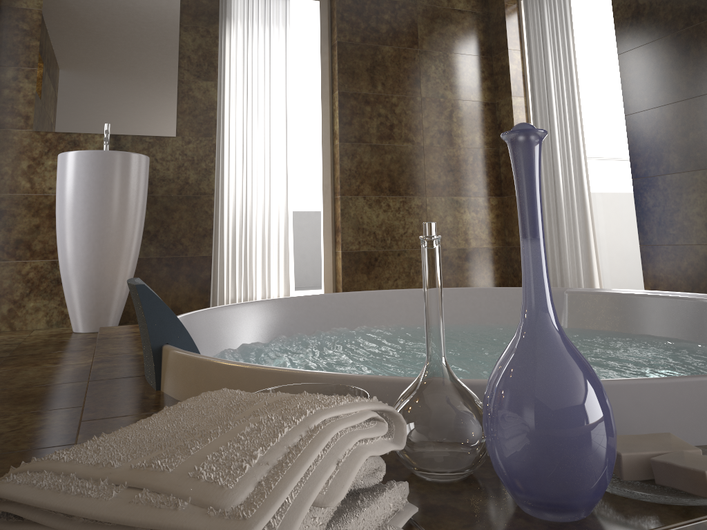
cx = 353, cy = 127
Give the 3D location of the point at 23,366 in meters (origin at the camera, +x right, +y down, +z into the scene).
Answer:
(-1.18, 0.85, 2.13)

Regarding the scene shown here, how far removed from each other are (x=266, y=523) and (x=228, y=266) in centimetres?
327

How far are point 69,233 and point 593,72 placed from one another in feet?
11.6

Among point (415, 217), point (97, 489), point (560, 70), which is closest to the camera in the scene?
point (97, 489)

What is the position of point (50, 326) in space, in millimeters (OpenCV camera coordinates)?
(-1617, 1059, 3187)

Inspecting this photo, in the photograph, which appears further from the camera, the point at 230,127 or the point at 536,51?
the point at 536,51

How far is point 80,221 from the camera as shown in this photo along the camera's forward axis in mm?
2959

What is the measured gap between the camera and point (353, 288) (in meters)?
3.84

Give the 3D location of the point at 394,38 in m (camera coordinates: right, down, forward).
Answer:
(0.30, -0.65, 4.30)

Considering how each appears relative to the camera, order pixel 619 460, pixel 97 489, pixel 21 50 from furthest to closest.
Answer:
pixel 21 50 → pixel 619 460 → pixel 97 489

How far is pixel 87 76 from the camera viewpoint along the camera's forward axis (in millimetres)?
3481

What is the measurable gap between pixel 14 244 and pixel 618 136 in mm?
3854

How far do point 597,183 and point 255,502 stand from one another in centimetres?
416

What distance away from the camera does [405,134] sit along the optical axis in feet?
13.7

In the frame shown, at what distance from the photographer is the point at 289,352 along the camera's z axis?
1801mm

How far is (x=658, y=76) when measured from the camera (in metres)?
3.15

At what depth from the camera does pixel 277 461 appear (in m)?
0.46

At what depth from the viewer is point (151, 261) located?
11.2 feet

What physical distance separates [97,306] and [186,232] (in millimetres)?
684

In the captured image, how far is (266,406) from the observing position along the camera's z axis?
630mm

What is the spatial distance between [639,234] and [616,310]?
49.3 inches

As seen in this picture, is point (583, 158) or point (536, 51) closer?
point (583, 158)

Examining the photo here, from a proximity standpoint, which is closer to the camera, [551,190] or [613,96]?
[551,190]
